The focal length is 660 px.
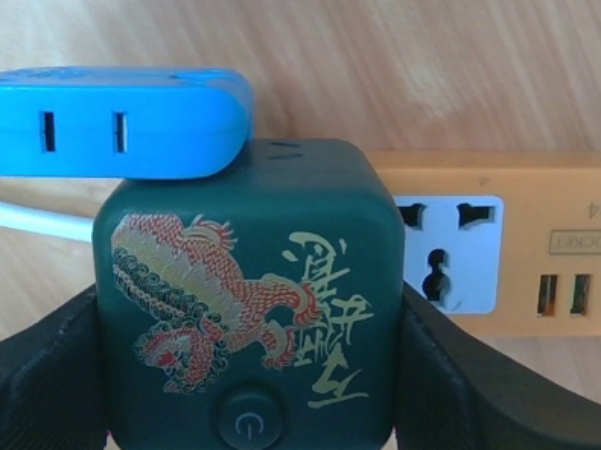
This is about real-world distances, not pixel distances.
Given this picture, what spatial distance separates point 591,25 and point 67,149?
6.27 inches

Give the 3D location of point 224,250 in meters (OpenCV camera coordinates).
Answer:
(-0.014, 0.004, 0.117)

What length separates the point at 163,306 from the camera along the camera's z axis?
11.8 cm

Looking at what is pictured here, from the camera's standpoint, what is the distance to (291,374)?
0.397ft

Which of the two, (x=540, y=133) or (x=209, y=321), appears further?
(x=540, y=133)

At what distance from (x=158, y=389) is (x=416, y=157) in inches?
4.14

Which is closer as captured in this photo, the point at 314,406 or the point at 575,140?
the point at 314,406

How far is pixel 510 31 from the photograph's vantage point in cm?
19.7

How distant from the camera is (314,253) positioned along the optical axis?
117 mm

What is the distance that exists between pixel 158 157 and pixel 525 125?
130 millimetres

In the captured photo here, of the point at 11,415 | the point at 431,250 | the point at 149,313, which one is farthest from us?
the point at 431,250

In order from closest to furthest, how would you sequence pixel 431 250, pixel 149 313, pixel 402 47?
1. pixel 149 313
2. pixel 431 250
3. pixel 402 47

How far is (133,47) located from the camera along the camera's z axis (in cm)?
19.4

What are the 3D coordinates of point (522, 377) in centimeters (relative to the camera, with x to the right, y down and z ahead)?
(3.1, 2.1, 9.2)

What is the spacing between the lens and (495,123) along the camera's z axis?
204 millimetres

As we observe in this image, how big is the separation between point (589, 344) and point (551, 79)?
0.297 feet

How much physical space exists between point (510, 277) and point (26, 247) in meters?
0.149

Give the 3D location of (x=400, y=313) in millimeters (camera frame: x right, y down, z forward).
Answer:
(19, 17, 124)

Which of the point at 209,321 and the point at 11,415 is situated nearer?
the point at 11,415

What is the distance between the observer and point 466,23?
19.6 centimetres

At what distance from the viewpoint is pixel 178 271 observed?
0.117 meters

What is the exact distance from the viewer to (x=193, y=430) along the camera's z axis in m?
0.123
